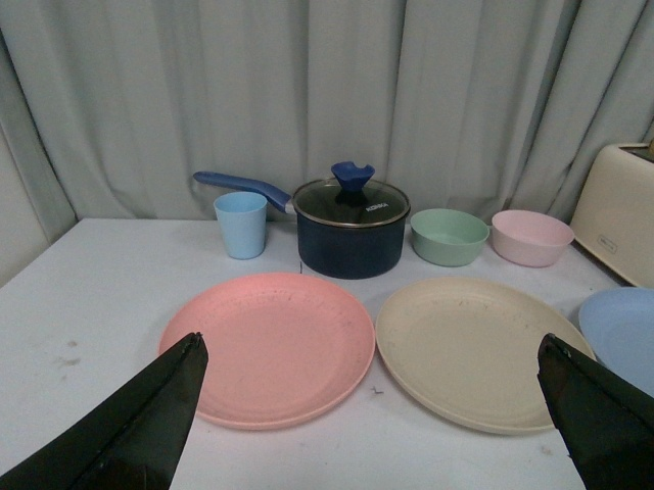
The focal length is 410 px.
Less than 35 cm between the lens and the beige plate at column 478, row 351? Answer "none" if you can't see it.
Answer:
no
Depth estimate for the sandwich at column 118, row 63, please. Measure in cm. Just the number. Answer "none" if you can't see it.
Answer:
none
Determine the distance from the spot at pixel column 417, row 376 to the pink plate at column 269, row 345. Measure in cm. Just the number. Answer "none" if you can't see it.
Answer:
16.3
Need depth of the spot at pixel column 126, row 422 from the camera. Measure in cm. Just the number.
Answer:
6.9
If you measured straight from the spot at pixel column 465, row 251 to the spot at pixel column 576, row 409 with a ruler, what would you get, in cm? Just the number.
Answer:
52.6
